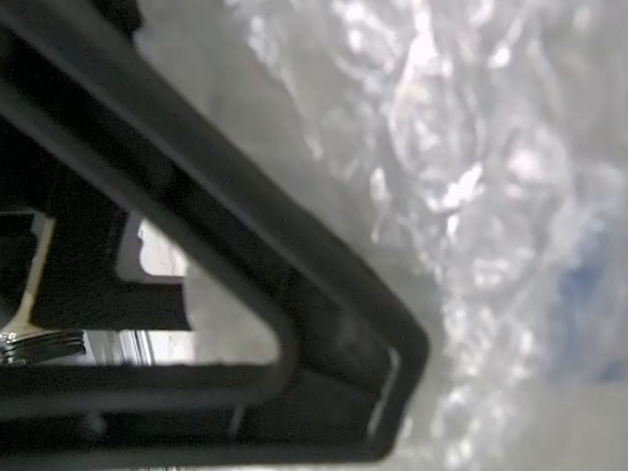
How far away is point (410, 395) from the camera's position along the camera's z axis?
0.204ft

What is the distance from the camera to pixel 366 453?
6.4 centimetres

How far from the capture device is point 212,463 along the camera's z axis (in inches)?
2.64

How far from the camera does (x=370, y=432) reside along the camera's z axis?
6.4cm
